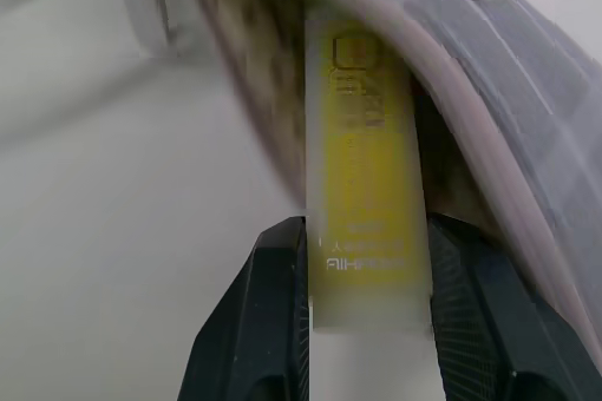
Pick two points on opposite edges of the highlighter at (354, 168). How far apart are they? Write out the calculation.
True size ~ 2.3 cm
Edges: (306, 170), (419, 167)
Apparent size = sqrt((419 - 306)**2 + (170 - 167)**2) = 113 px
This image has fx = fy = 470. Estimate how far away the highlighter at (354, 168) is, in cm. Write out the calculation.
Depth = focal length * true size / apparent size = 470 * 2.3 / 113 = 9.6 cm
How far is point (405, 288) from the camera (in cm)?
8.6
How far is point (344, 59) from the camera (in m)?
0.102
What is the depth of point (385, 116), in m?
0.098
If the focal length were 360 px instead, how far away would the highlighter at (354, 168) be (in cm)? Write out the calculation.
Depth = focal length * true size / apparent size = 360 * 2.3 / 113 = 7.3 cm
